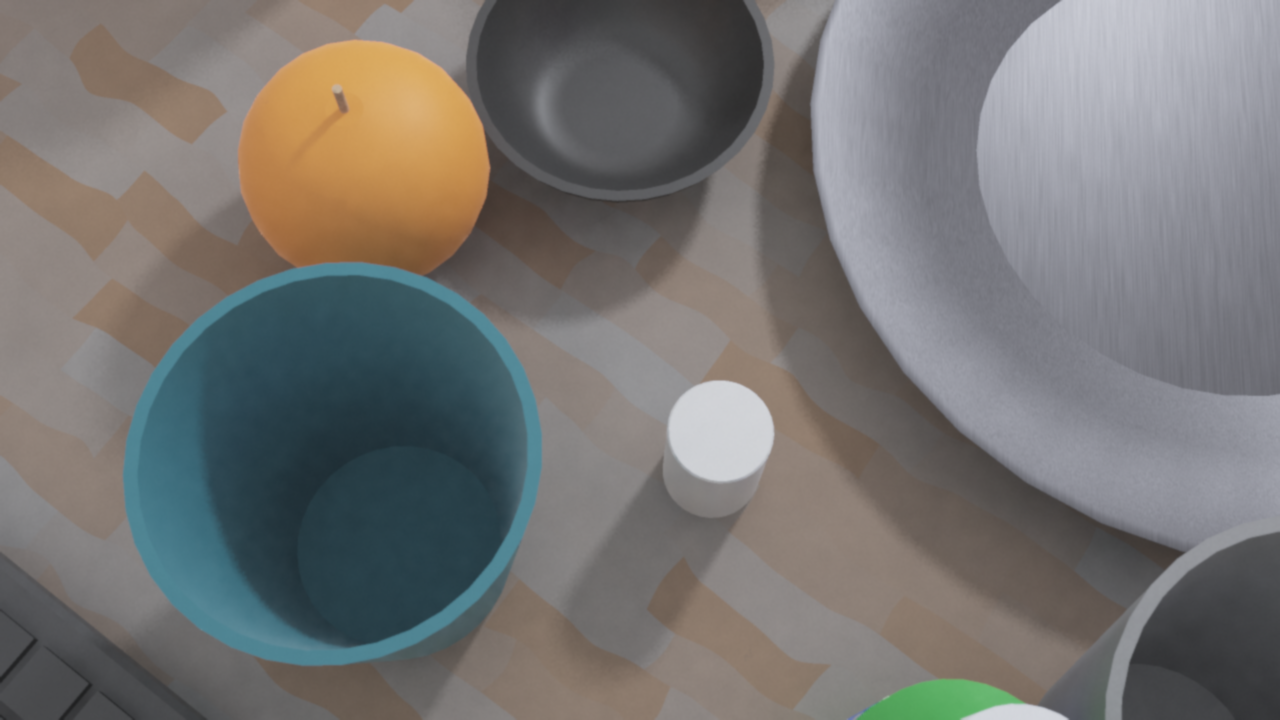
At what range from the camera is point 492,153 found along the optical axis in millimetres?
420

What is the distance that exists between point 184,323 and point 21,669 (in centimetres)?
10.4

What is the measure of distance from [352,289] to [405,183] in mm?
55

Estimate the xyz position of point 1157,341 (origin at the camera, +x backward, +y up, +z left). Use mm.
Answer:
(-399, 5, -148)

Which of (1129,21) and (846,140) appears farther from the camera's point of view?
(1129,21)

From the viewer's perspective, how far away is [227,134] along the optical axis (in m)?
0.42

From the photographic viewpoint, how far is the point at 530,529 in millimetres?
382

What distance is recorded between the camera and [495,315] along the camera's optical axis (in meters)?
0.40

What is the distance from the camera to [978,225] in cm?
40.9

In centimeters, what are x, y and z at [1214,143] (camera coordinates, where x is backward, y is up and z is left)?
(-42.0, 6.5, -17.3)

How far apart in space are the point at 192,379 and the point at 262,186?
7.4 centimetres

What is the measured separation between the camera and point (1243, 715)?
1.181 feet

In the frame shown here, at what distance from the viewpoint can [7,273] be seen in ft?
1.33

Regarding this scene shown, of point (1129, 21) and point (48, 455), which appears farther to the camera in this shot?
point (1129, 21)

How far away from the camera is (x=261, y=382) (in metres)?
0.33

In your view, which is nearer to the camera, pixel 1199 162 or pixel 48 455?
pixel 48 455

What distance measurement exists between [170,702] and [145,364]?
9.8 centimetres
